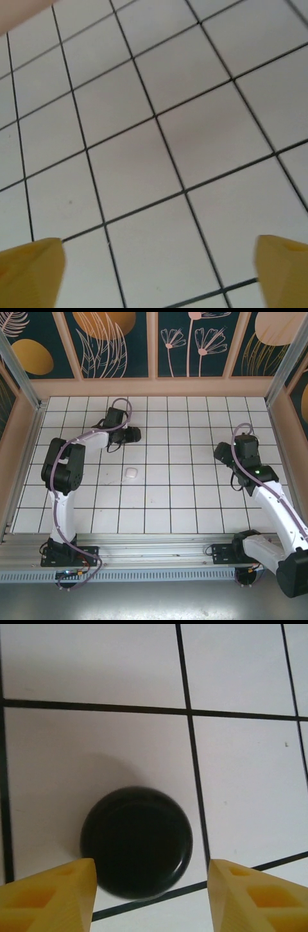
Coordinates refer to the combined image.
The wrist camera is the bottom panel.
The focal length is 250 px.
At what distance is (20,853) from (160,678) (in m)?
0.116

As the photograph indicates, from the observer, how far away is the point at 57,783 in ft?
0.380

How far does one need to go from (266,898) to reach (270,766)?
124 mm

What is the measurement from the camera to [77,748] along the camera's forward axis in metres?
0.122

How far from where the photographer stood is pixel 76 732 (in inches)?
4.82

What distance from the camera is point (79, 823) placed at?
0.118 m

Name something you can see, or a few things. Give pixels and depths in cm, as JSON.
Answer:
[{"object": "black round disc", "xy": [136, 840], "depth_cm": 10.2}]

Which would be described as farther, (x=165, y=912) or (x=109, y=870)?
(x=165, y=912)

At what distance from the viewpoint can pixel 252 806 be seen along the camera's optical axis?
16.5cm

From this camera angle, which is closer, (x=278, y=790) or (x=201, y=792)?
(x=201, y=792)

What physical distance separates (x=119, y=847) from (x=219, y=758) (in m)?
0.089

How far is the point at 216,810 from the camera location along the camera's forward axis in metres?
0.152

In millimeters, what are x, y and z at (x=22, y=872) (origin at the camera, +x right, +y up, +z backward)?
(-56, -40, -105)

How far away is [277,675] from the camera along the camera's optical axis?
0.193 metres

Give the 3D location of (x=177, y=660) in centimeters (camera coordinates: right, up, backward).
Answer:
(1.4, 7.1, -15.4)

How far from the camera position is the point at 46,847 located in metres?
0.110

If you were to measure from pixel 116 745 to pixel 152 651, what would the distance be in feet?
0.203

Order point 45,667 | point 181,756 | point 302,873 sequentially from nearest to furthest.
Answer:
1. point 45,667
2. point 181,756
3. point 302,873
